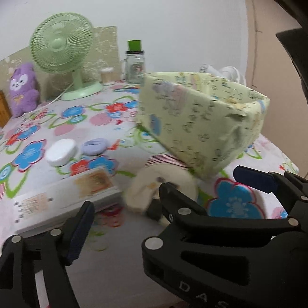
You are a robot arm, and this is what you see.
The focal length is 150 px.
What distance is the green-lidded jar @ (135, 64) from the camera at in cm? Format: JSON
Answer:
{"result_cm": 45.9}
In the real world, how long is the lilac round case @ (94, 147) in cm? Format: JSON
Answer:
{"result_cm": 4.4}
